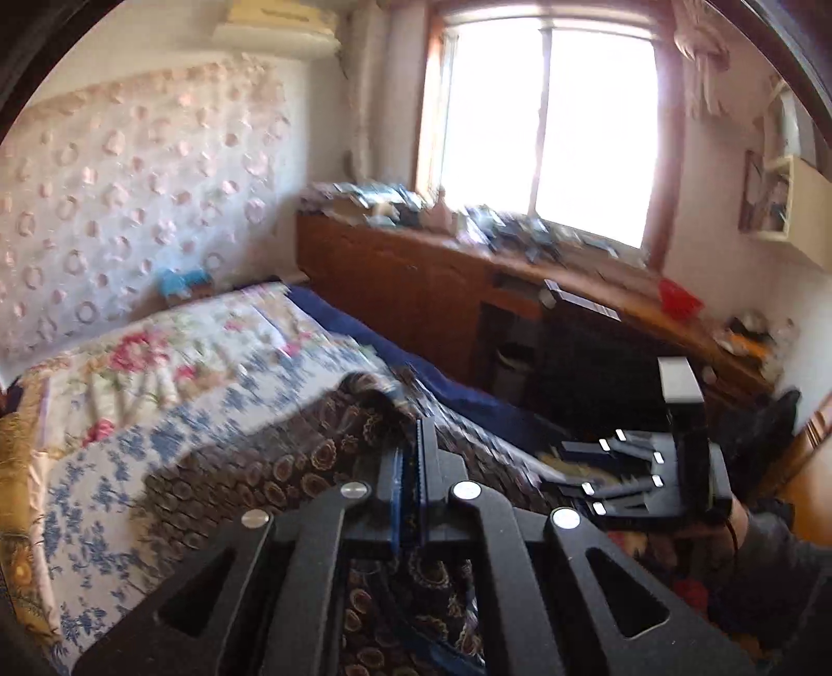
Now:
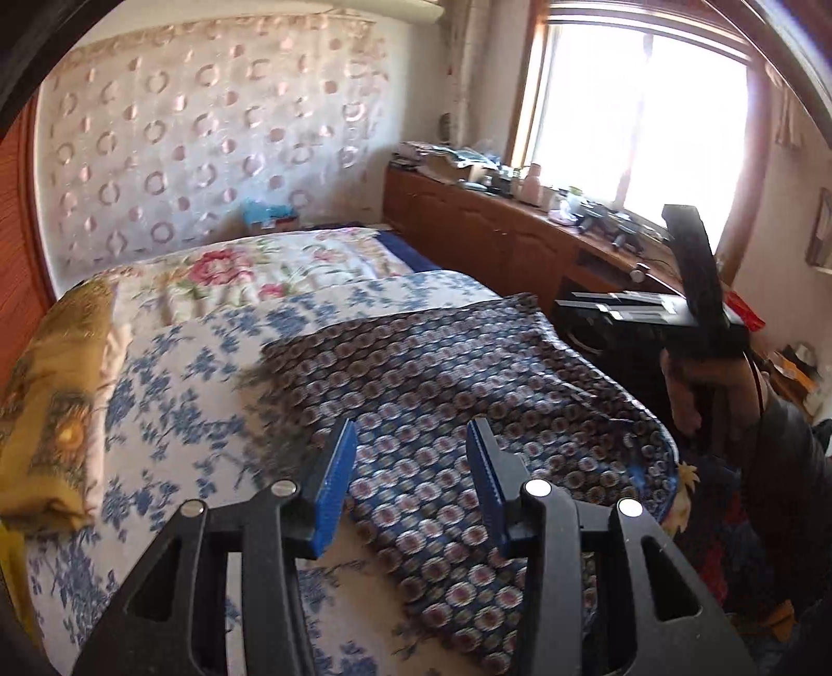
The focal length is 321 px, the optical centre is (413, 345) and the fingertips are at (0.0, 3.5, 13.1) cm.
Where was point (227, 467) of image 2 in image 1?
[135, 595]
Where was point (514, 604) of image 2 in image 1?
out of view
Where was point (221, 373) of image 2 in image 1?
[117, 503]
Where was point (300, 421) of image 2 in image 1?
[180, 551]
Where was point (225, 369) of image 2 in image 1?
[120, 499]
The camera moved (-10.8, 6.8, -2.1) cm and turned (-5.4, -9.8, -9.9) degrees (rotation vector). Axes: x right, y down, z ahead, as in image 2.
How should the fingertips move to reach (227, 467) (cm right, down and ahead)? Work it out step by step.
Match in image 1: (135, 595)
Lens distortion: too large to triangulate
Depth ≈ 20.9 cm
Right of the camera ≈ -14.7 cm
Down from the camera ≈ 9.6 cm
From the fingertips = (right, down, depth) - fingertips = (-14.7, 9.6, 20.9) - (0.0, 3.5, 13.1) = (-14.7, 6.1, 7.8) cm
Between the fingers? no
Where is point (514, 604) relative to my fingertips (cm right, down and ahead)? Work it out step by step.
Match in image 1: out of view, so can't triangulate
Depth ≈ 14.4 cm
Right of the camera ≈ 6.4 cm
Down from the camera ≈ 16.3 cm
From the fingertips = (right, down, depth) - fingertips = (6.4, 16.3, 14.4) - (0.0, 3.5, 13.1) = (6.4, 12.8, 1.3) cm
Between the fingers? no
